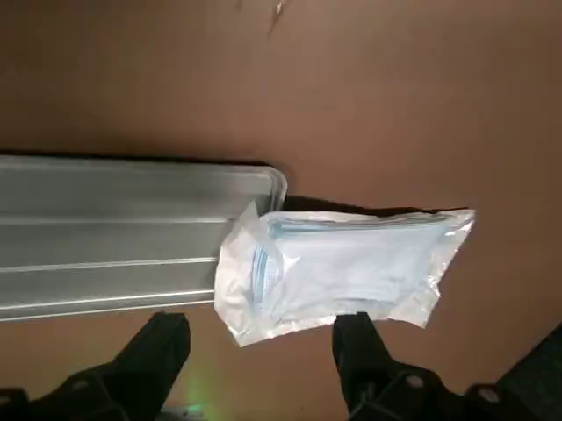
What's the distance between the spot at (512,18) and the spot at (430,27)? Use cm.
6.3

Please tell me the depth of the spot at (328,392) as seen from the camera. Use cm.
53.1

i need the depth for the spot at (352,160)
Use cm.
27.6

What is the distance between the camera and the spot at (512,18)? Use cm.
23.6

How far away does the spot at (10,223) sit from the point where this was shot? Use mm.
234

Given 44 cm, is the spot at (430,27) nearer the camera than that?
yep

